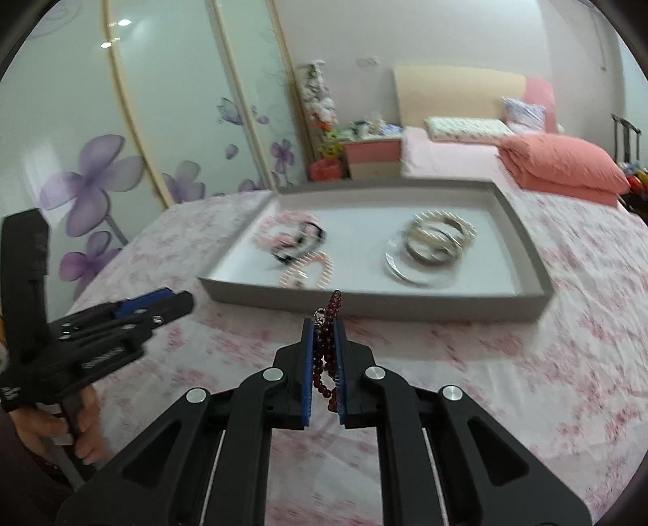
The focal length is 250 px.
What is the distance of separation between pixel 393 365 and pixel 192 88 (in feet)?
4.716

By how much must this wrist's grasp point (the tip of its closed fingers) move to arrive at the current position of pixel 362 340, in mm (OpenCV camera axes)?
(29, 23, 55)

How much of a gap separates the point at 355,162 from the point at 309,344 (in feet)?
6.533

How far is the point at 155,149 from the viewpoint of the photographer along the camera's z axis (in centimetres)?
82.1

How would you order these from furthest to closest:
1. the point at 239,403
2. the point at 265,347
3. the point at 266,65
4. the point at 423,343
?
the point at 266,65
the point at 265,347
the point at 423,343
the point at 239,403

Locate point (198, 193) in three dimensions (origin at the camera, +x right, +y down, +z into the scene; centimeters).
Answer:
(-62.5, -34.6, 110.8)

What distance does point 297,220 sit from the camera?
1.103ft

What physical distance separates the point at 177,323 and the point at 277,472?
0.192 m

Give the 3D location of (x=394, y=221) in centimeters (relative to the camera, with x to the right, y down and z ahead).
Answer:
(8.6, -5.1, 29.3)

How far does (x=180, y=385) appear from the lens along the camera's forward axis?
17.6 cm

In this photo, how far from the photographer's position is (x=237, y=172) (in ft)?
4.491

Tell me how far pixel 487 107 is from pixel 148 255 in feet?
7.584

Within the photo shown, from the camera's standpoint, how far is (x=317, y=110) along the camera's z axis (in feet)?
5.861

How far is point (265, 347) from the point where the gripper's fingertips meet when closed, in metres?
0.091

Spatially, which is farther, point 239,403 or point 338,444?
point 338,444

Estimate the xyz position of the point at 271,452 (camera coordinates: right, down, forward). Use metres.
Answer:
(-0.034, 0.124, 0.127)

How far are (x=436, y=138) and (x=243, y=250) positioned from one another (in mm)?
1639

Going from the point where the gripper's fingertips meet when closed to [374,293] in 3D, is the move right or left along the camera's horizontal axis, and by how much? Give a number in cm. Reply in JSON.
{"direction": "right", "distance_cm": 3.4}

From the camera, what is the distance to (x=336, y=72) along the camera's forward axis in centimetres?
168.7

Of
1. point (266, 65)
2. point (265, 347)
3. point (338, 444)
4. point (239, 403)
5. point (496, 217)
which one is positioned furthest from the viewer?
point (266, 65)

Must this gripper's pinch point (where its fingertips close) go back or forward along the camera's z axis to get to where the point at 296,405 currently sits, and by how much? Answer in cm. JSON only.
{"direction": "back", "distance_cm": 6.3}

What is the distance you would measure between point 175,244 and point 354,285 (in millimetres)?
343

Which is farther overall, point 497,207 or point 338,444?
point 497,207

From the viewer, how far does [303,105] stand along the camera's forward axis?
1.892 m

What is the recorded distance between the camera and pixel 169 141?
887mm

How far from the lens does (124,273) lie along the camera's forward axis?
0.367 meters

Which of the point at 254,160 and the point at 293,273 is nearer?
the point at 293,273
